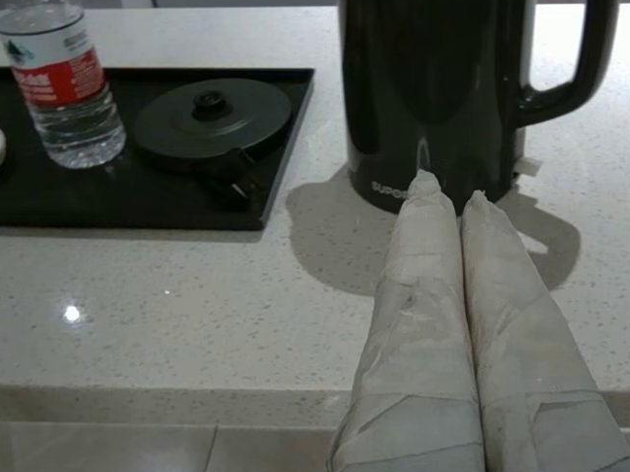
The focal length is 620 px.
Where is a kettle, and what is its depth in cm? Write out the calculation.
Location: (440, 47)
Opposite edges: (341, 60), (609, 60)
Size in the image = 609 - 341 = 268 px
Actual size ≈ 17.4 cm
Depth = focal length × actual size / size in the image = 620 × 17.4 / 268 = 40.3 cm
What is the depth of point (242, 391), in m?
0.36
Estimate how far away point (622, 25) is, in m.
0.72
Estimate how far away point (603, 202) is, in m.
0.48
